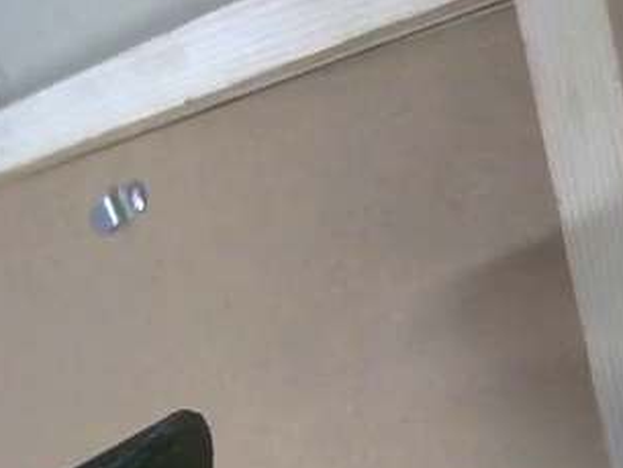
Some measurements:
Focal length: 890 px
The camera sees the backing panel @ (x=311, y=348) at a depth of twenty centimetres.
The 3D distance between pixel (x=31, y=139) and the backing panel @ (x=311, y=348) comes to nine centimetres.
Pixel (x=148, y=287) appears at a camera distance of twenty-three centimetres.
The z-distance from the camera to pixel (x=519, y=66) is fifteen centimetres.
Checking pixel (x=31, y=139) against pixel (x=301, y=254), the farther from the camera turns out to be pixel (x=31, y=139).
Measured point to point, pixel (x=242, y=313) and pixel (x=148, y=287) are three centimetres apart.
